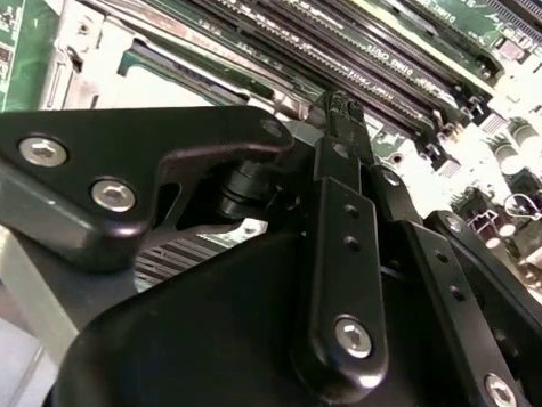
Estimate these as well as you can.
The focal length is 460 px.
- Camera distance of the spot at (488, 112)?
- 135 mm
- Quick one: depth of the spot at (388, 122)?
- 156 mm
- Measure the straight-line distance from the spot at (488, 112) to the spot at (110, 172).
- 112 mm
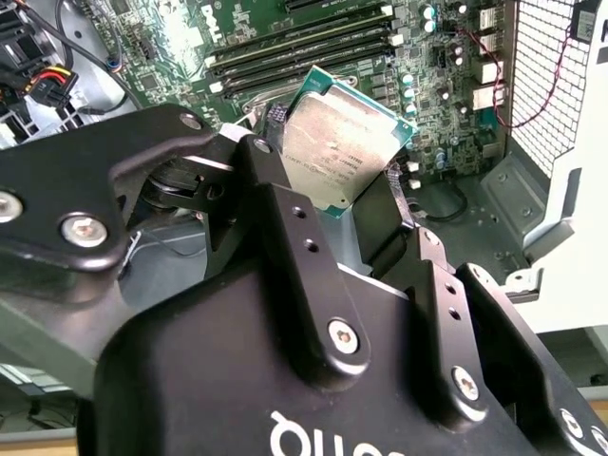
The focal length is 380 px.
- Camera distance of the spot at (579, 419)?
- 87 mm
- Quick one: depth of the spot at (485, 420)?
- 78 mm
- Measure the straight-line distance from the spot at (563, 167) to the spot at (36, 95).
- 329 mm
